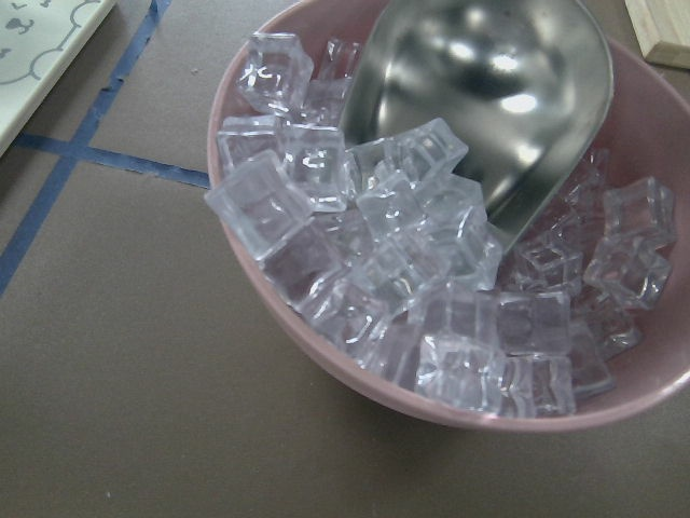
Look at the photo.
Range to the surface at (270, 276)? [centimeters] 16.1
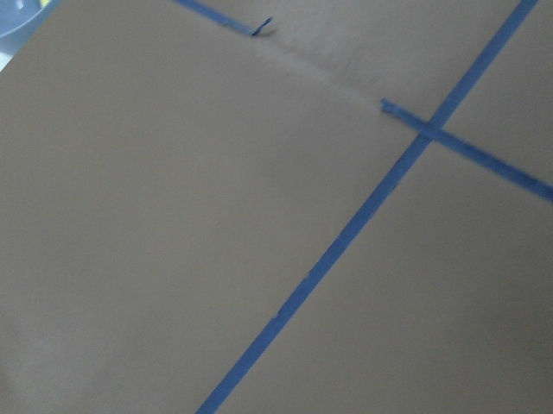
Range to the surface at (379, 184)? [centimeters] 27.9
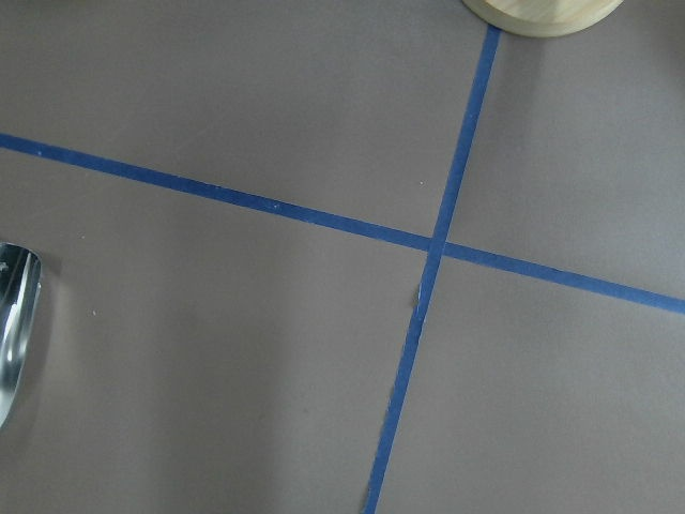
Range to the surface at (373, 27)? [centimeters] 34.4
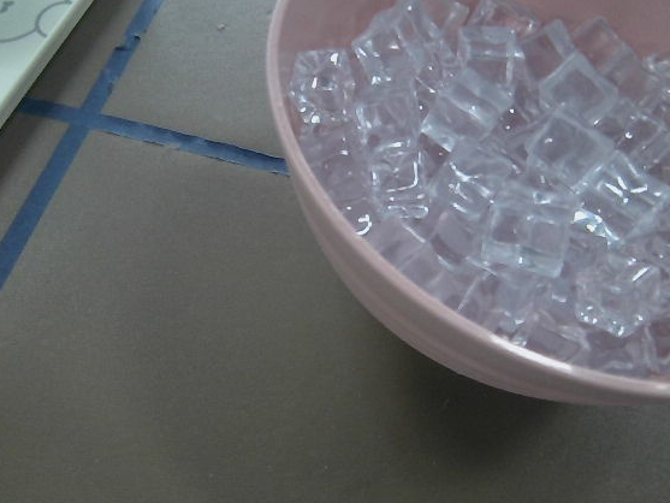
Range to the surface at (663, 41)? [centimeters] 22.6
